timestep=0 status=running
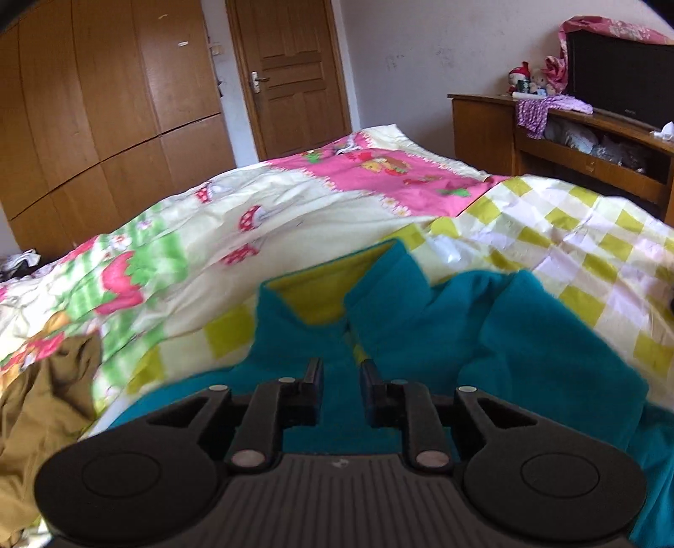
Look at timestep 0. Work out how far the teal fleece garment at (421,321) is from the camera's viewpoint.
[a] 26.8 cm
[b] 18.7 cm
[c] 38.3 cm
[a]
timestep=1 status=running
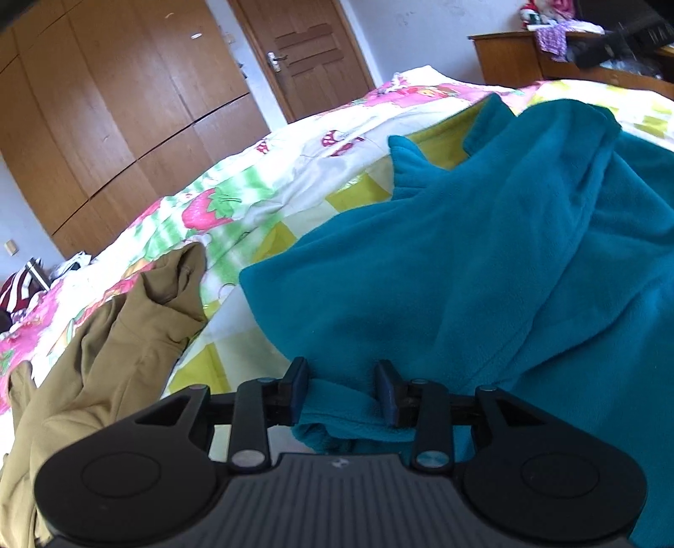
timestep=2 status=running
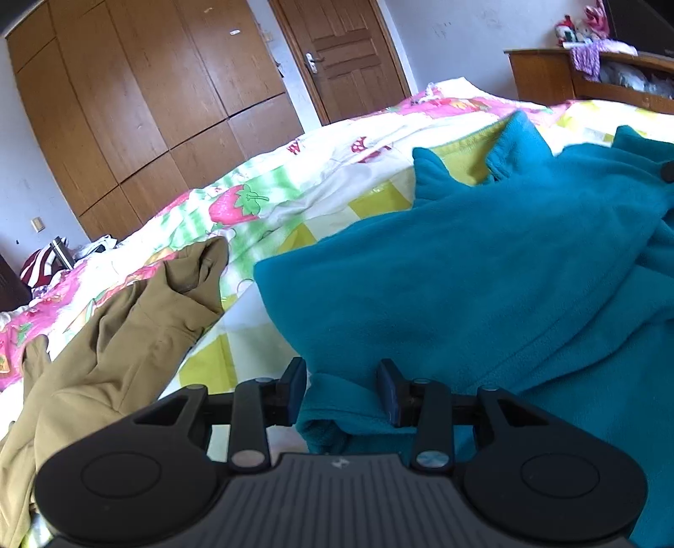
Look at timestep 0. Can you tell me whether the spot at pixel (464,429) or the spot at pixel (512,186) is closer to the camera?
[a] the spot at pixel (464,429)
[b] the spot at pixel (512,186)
[a]
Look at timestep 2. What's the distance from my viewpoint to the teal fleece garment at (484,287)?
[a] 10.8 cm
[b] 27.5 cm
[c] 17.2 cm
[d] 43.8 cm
[c]
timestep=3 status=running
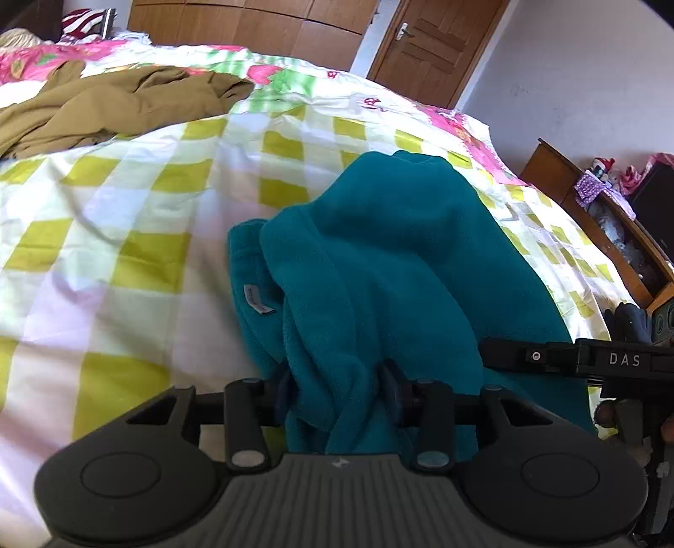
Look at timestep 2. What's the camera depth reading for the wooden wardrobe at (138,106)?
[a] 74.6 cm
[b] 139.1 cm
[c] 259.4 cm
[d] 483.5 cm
[b]
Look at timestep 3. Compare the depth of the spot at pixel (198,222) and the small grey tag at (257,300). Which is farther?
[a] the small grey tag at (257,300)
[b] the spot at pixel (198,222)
[b]
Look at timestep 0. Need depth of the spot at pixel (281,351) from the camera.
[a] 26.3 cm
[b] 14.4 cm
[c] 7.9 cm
[a]
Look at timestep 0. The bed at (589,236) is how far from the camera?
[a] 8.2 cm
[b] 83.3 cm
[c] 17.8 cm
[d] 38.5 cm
[d]
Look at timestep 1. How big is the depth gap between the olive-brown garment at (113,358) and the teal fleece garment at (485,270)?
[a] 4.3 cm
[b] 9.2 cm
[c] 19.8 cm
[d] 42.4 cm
[b]
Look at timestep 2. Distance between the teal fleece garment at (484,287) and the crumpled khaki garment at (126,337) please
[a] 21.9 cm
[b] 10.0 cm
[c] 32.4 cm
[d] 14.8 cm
[c]
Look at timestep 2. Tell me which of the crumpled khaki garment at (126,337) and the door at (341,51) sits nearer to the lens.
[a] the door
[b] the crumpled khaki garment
[b]
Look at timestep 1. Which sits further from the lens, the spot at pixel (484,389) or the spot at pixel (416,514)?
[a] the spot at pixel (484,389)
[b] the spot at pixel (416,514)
[a]
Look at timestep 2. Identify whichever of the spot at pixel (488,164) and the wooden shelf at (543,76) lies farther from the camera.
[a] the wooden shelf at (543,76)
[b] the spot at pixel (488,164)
[a]
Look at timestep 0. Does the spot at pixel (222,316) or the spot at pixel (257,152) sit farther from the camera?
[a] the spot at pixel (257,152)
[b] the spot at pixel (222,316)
[a]
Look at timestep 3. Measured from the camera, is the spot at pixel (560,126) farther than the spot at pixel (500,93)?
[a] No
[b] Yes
[a]
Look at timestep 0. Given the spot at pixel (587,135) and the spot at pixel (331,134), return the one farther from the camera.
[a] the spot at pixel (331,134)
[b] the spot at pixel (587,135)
[a]
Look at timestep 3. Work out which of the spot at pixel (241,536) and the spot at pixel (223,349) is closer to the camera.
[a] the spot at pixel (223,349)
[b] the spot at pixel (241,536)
[b]
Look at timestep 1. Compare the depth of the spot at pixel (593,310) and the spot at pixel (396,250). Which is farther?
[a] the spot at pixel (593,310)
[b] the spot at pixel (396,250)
[b]
